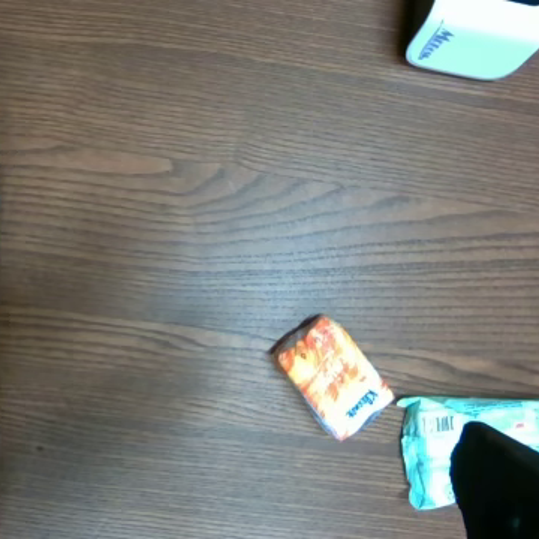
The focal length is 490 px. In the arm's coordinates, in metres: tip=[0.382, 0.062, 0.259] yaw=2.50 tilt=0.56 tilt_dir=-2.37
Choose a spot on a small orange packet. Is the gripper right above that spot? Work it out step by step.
Small orange packet: pixel (331, 373)
Going straight down, the gripper lands at: (180, 350)
Error right in the picture ~ 0.104 m
Error up in the picture ~ -0.014 m
Picture right, in the arm's axes = (cos(yaw), sin(yaw)) = (cos(2.50), sin(2.50)) = (-0.801, 0.598)
Picture up, in the arm's axes = (-sin(yaw), cos(yaw)) = (-0.598, -0.801)
Move = error right * picture right + error up * picture up = 0.104 * (-0.801, 0.598) + (-0.014) * (-0.598, -0.801) = (-0.075, 0.073) m
Goal = tip + move = (0.382, 0.062) + (-0.075, 0.073) = (0.307, 0.135) m
Distance to move = sqrt((-0.075)**2 + 0.073**2) = 0.105 m
Lined up (within 0.02 m)? 0.105 >= 0.02, so no
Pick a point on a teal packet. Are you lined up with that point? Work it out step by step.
Teal packet: pixel (535, 421)
Going straight down, the gripper lands at: (180, 350)
Error right in the picture ~ 0.251 m
Error up in the picture ~ -0.047 m
Picture right, in the arm's axes = (cos(yaw), sin(yaw)) = (cos(2.50), sin(2.50)) = (-0.801, 0.598)
Picture up, in the arm's axes = (-sin(yaw), cos(yaw)) = (-0.598, -0.801)
Move = error right * picture right + error up * picture up = 0.251 * (-0.801, 0.598) + (-0.047) * (-0.598, -0.801) = (-0.173, 0.188) m
Goal = tip + move = (0.382, 0.062) + (-0.173, 0.188) = (0.209, 0.250) m
Distance to move = sqrt((-0.173)**2 + 0.188**2) = 0.255 m
Lined up (within 0.02 m)? 0.255 >= 0.02, so no
